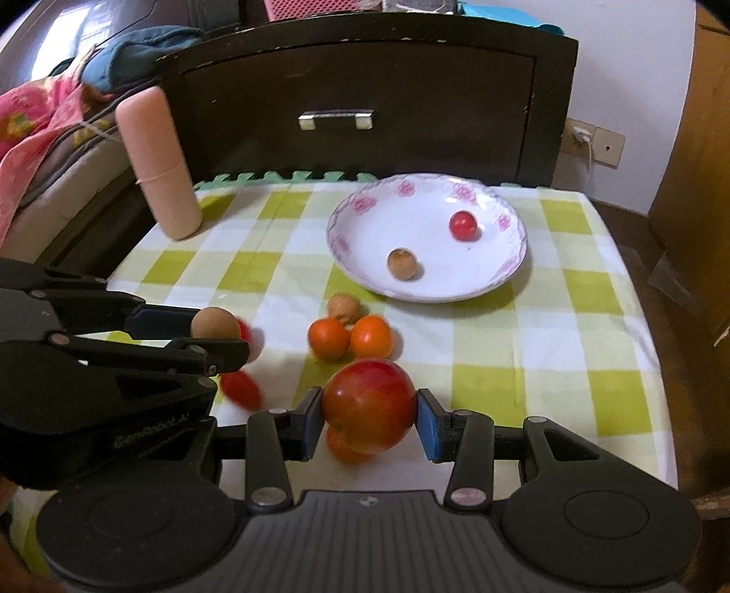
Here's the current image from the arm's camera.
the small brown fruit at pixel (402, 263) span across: 2.8 centimetres.
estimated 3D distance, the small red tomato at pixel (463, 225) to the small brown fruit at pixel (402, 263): 8.2 centimetres.
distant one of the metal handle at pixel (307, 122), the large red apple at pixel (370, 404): The metal handle.
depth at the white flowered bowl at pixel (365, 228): 33.7 centimetres.
